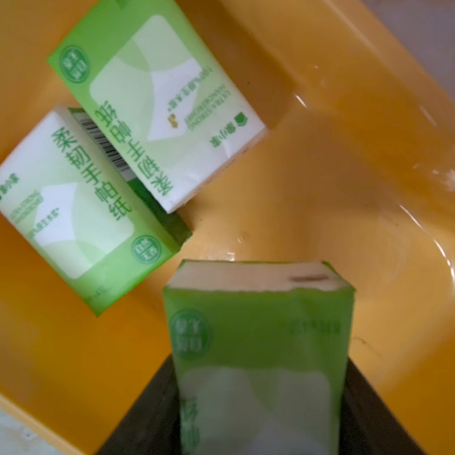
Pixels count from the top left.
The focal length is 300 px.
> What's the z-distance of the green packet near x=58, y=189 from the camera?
The depth is 12.1 cm.
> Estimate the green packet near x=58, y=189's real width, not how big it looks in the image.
Looks like 5.0 cm.
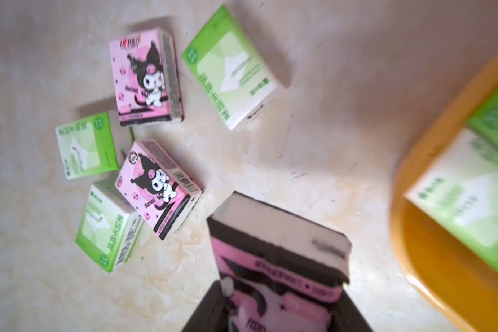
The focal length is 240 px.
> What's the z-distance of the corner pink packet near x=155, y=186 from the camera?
The depth is 21.8 cm.
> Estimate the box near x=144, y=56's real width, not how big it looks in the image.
Looks like 5.5 cm.
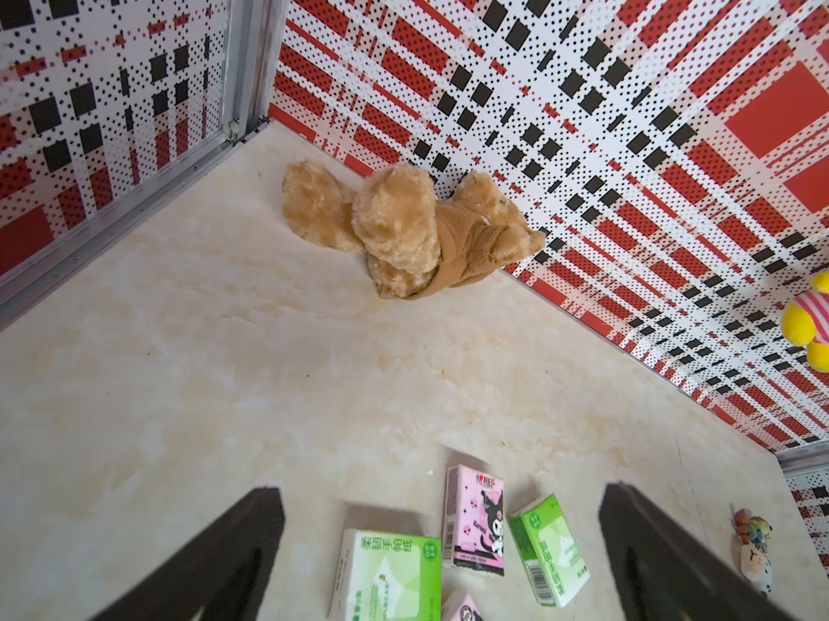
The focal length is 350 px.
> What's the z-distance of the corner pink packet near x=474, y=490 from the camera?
The depth is 31.4 cm.
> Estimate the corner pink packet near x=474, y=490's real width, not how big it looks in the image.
Looks like 5.5 cm.
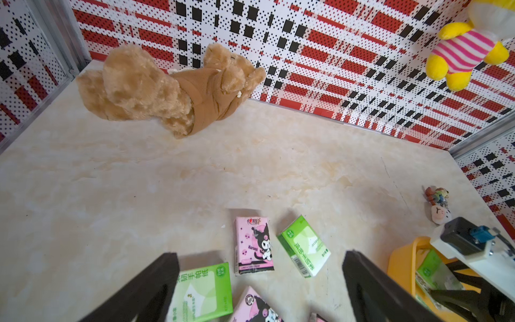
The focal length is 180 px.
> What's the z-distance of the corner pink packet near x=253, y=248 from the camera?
The depth is 25.9 cm.
